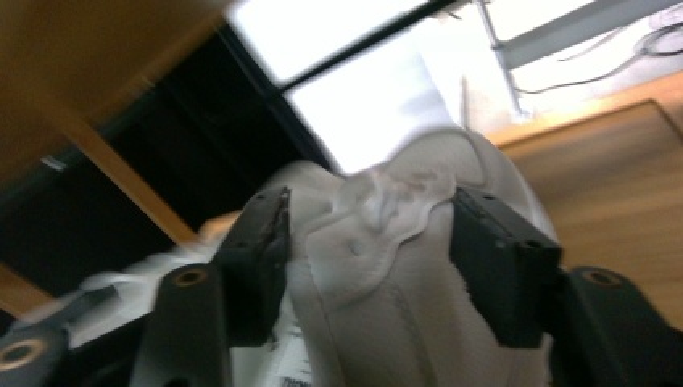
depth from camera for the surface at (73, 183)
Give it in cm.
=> 103.5 cm
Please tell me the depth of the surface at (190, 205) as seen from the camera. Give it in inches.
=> 53.9 in
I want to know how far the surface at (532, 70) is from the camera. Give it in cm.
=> 158.7 cm
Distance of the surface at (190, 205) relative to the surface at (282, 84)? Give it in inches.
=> 23.2 in
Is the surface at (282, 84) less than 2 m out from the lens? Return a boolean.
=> true
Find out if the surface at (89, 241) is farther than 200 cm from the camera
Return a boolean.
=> false
